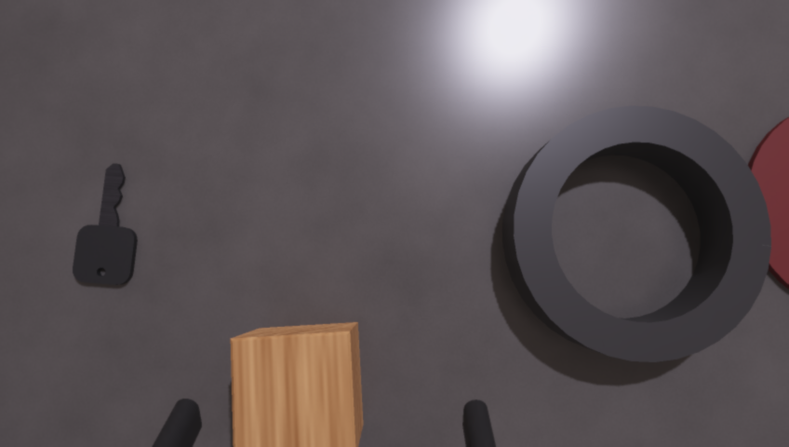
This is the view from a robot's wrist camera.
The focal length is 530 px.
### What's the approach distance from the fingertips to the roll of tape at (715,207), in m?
0.125 meters

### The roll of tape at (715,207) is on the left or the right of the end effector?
right

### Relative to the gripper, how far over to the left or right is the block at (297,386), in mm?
left 22 millimeters

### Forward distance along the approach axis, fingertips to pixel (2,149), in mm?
151 millimeters

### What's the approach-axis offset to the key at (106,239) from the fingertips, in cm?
12.8 centimeters

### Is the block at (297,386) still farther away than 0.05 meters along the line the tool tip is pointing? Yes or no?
yes

